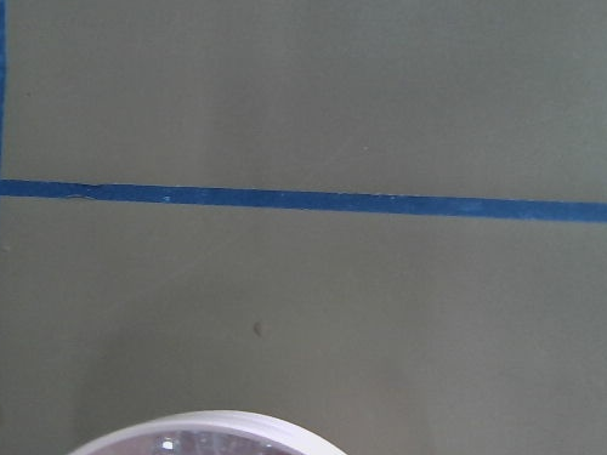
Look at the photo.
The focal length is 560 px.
The distance from the camera to the surface at column 444, row 398 is 30.0 cm.
From where the picture was taken, the surface at column 322, row 187 is about 30.8 cm away.
Looking through the camera, the surface at column 385, row 188 is about 30.3 cm away.
From the lens, the surface at column 603, row 265 is about 28.8 cm away.
